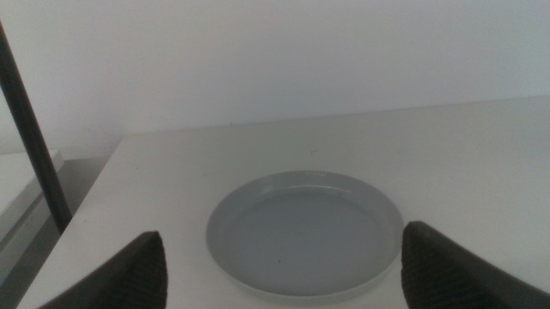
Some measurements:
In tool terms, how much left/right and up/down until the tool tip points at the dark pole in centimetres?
25.1 cm to the left / 0.3 cm up.
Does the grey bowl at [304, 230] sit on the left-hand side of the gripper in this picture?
No.
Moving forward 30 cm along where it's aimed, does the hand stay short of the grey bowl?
No.
